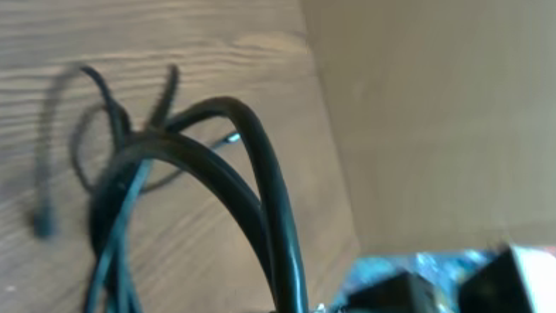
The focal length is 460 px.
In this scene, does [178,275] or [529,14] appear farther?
[529,14]

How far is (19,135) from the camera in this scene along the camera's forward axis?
33.6cm

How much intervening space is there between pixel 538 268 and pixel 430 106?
0.626m

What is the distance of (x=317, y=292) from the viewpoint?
2.289 feet

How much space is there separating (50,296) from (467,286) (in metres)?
0.286

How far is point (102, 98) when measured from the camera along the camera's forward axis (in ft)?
1.326

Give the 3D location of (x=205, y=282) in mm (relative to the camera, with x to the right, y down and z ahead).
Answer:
(-74, 131, 481)

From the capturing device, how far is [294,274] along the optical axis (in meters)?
0.082

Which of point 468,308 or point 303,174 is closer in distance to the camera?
point 468,308

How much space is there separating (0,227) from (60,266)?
52mm

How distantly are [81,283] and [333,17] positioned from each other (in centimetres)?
60.7

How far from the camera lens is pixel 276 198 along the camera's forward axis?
90mm

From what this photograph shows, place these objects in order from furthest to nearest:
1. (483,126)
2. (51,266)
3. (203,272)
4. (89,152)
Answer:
(483,126)
(203,272)
(89,152)
(51,266)

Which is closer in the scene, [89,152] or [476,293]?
[476,293]

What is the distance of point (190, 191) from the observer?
0.482 meters

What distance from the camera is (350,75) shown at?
81.1 cm

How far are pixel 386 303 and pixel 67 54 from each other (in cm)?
31.5

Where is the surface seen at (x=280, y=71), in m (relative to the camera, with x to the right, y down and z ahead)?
(0.006, -0.129, 0.710)

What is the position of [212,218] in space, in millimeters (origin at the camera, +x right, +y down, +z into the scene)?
(-70, 68, 507)

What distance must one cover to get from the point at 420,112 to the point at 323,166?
190mm

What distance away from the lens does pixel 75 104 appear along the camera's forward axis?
381 mm

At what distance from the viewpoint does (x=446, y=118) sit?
75.9 cm

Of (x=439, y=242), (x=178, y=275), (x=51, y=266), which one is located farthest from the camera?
(x=439, y=242)
